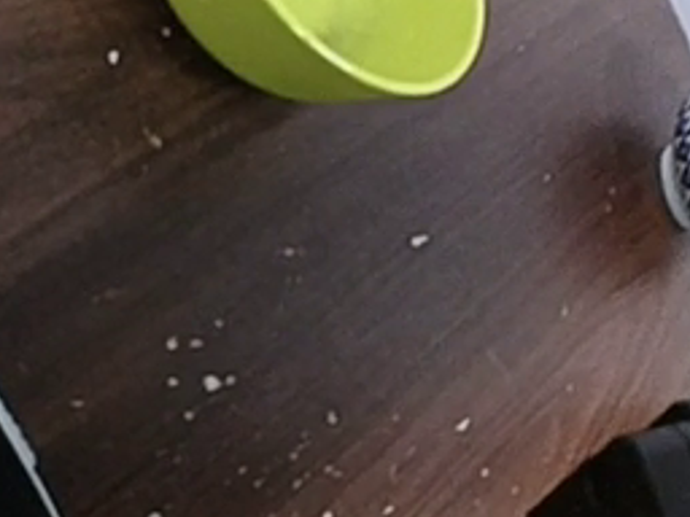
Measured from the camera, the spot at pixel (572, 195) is 401 millimeters away.
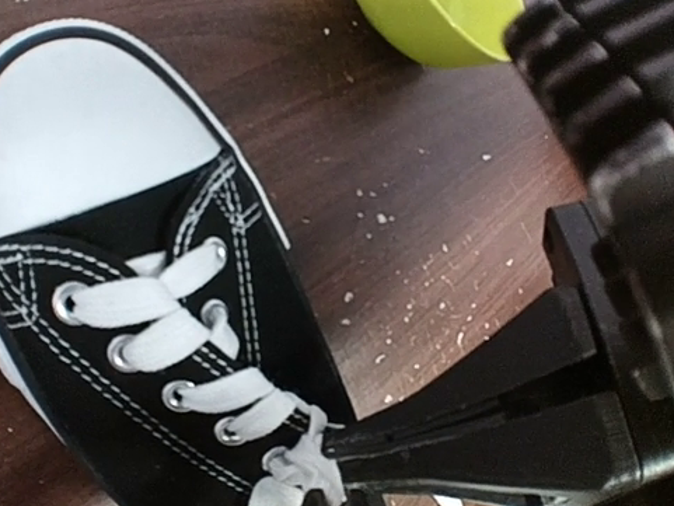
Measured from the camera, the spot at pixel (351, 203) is 197 millimeters away.
